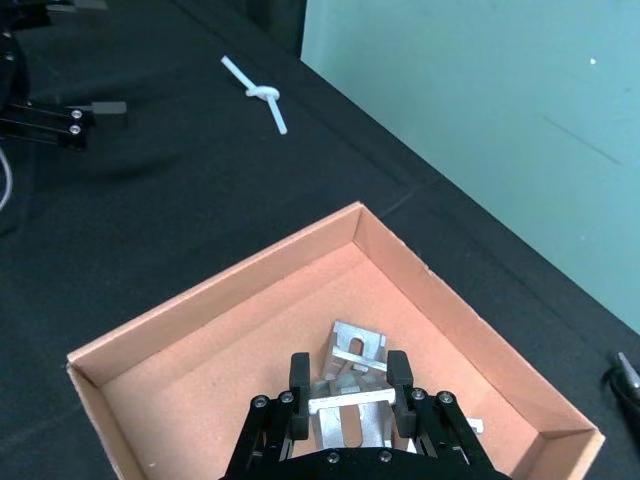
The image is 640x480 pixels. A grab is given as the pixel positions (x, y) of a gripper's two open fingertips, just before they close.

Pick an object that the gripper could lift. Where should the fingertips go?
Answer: [[241, 104], [280, 90]]

